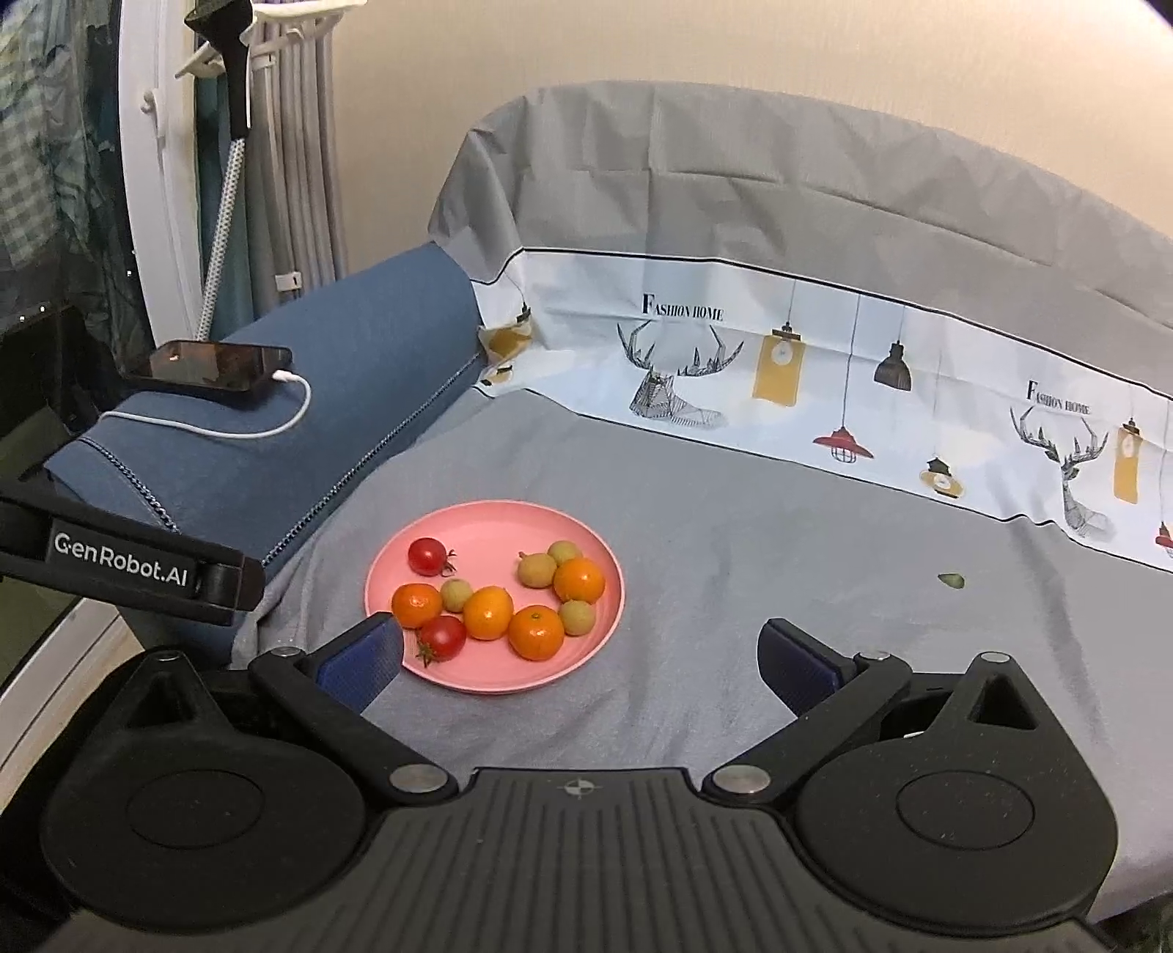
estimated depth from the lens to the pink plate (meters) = 0.47
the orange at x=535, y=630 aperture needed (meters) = 0.04
